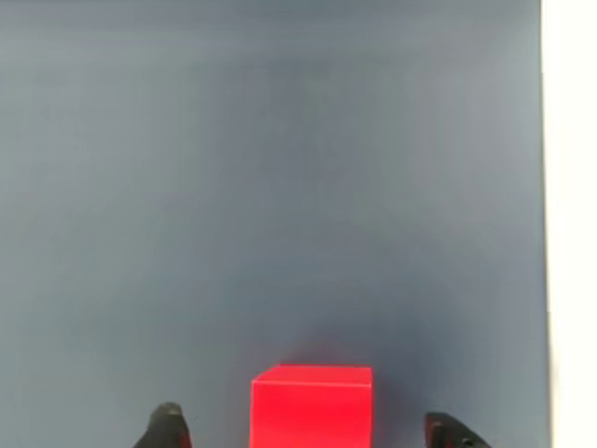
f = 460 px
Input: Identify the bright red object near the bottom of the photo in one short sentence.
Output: It is a red block shaped like a cube or box.
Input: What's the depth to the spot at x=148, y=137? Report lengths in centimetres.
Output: 20.2 centimetres.
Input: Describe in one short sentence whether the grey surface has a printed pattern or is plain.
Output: The grey surface is plain, with no printed pattern.
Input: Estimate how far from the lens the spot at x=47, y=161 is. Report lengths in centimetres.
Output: 20.7 centimetres.
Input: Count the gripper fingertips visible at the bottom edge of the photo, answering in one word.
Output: Two
